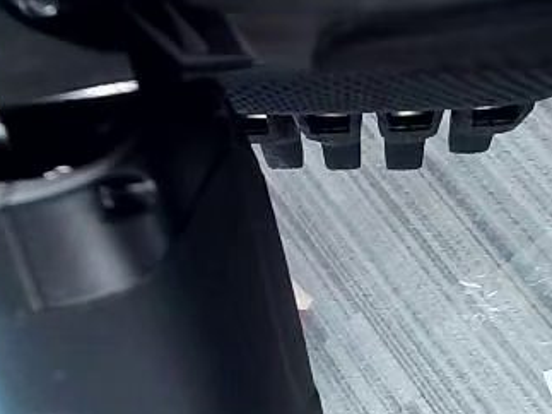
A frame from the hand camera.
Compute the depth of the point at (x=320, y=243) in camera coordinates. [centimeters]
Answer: about 74.9 centimeters
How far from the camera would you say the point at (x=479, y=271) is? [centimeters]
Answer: about 62.3 centimeters
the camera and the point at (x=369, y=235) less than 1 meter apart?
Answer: yep
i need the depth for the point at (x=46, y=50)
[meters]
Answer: about 0.051 meters
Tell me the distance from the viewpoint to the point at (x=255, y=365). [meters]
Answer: about 0.061 meters
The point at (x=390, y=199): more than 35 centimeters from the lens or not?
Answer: yep
